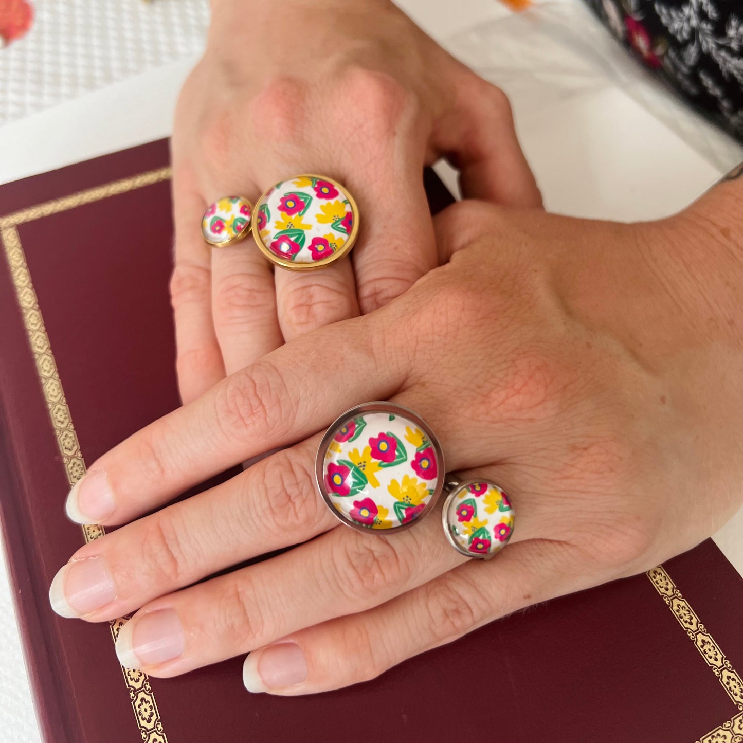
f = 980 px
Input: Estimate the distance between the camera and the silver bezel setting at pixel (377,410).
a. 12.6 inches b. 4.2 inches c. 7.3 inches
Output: c.
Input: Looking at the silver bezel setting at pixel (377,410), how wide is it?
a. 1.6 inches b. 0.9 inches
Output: b.
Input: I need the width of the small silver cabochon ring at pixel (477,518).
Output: 0.5 inches
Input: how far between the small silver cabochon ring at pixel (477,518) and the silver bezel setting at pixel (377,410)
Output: 1.1 inches
